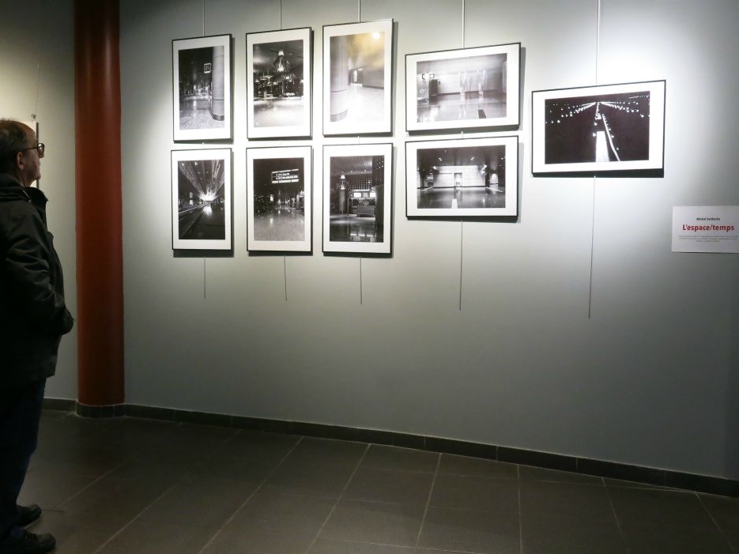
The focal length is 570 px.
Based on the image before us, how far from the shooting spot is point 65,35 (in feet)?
13.2

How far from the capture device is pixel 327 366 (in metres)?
3.63

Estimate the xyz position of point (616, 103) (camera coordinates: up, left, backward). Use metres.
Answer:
(0.90, -1.28, -2.97)

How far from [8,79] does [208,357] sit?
2.52 meters

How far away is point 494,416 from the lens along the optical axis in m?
3.31

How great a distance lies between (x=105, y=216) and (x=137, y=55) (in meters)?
1.12

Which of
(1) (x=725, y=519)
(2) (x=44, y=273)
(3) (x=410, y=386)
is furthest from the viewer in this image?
(3) (x=410, y=386)

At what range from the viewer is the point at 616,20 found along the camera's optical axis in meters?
2.98

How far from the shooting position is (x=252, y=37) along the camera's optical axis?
3.64 metres

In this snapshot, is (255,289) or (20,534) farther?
(255,289)

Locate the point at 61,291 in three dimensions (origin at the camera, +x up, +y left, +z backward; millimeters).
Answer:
(-56, 1218, -2268)

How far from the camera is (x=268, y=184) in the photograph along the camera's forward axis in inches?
144

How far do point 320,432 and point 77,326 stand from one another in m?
1.92

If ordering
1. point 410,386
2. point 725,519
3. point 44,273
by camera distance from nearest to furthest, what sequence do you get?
point 44,273, point 725,519, point 410,386

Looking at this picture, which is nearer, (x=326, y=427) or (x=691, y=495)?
(x=691, y=495)

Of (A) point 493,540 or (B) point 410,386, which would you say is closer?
(A) point 493,540

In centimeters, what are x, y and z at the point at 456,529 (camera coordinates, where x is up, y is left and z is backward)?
(-112, -38, -253)

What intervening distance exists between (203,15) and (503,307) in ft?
8.86

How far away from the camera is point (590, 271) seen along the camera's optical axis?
309 centimetres

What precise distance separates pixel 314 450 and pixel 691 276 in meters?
2.31

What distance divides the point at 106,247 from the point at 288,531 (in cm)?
244

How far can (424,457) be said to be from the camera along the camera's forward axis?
3.35 meters

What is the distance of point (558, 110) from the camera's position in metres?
3.08
